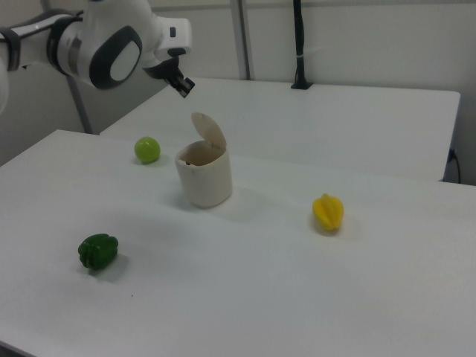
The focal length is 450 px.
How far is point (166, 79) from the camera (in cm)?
93.6
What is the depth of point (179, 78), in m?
0.928
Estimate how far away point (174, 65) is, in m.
0.897
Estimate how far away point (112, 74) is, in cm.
73.7
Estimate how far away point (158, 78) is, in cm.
90.7
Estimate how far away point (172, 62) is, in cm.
88.9
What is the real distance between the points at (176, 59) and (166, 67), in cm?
2.9
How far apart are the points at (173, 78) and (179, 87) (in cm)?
6.7
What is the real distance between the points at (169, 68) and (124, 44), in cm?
16.7
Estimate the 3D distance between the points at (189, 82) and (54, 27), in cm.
28.1
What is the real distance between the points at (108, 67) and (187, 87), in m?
0.233
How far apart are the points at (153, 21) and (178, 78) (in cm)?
15.6
